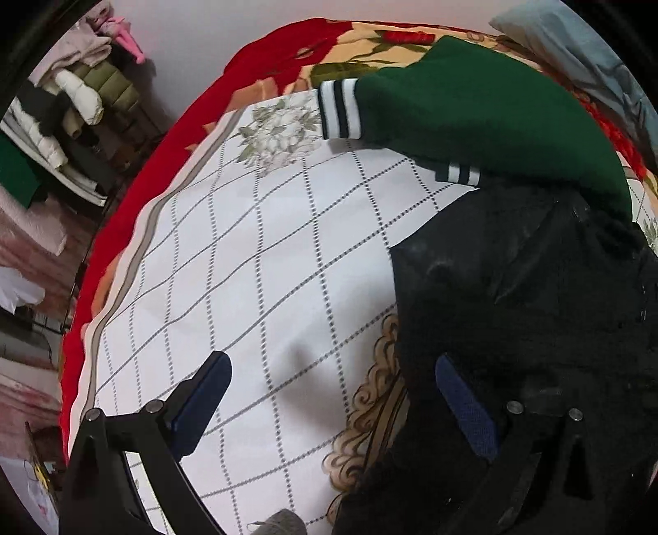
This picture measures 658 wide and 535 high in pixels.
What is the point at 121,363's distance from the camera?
0.261m

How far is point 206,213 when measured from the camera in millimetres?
330

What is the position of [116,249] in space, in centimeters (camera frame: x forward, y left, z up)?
(34.5, 39.8, 5.1)

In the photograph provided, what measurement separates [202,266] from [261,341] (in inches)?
5.20

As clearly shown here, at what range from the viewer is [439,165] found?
0.264 meters

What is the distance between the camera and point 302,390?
0.220 m

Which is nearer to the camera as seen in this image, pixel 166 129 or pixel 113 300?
pixel 113 300

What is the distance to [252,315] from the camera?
0.855 feet

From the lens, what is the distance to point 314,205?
0.983 feet

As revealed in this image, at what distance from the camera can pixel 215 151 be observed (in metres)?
0.389

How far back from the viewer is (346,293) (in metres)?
0.249

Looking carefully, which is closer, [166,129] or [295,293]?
[295,293]

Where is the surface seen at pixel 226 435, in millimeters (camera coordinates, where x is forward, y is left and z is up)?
(213, 110, -167)

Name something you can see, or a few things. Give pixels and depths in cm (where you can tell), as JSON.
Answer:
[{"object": "green sweater", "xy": [472, 95]}, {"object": "white checked bedsheet", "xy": [246, 246], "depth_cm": 29.6}, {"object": "black zippered jacket", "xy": [534, 288]}]

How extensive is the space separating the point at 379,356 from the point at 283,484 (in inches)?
6.40

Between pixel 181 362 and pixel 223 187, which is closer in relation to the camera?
pixel 181 362

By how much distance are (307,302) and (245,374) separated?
0.326 feet

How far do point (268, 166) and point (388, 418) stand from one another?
0.352 meters
